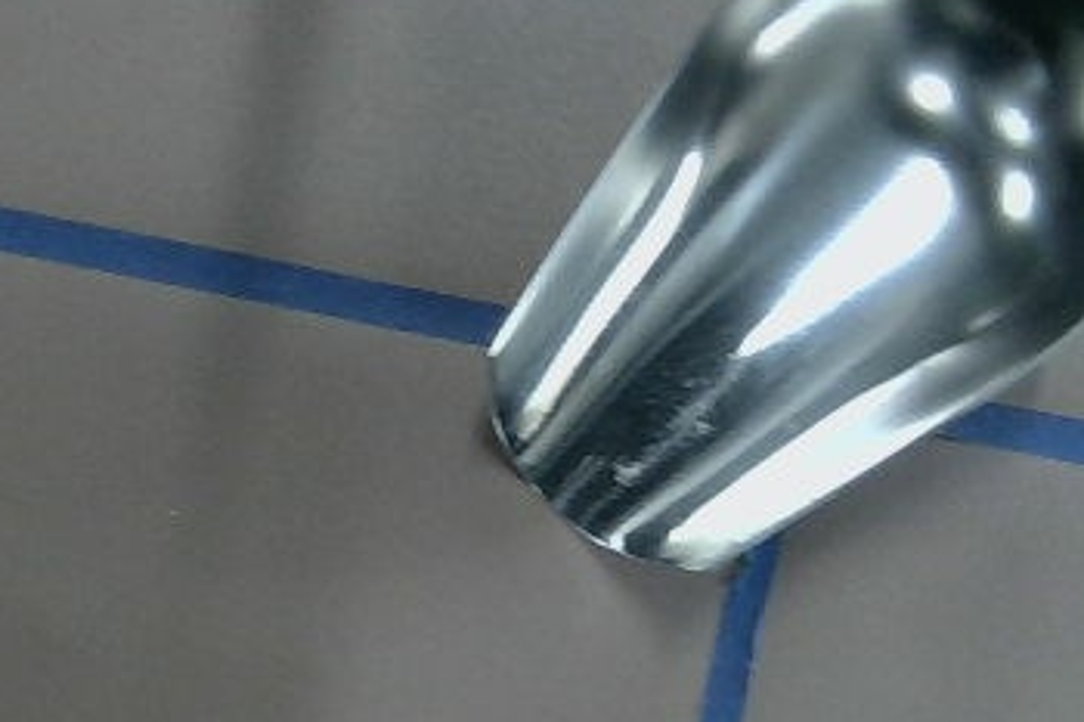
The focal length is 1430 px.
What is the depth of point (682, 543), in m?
0.320
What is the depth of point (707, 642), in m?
0.334
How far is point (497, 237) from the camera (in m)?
0.331
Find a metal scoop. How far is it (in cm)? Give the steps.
Position in the image: (822, 240)
Opposite edges: (726, 6), (1071, 331)
Apparent span = √((1071 − 726)² + (331 − 6)²) = 474 px
Physical span ≈ 9.8 cm
Distance = focal length × physical span / apparent span = 1430 × 9.8 / 474 = 29.6 cm
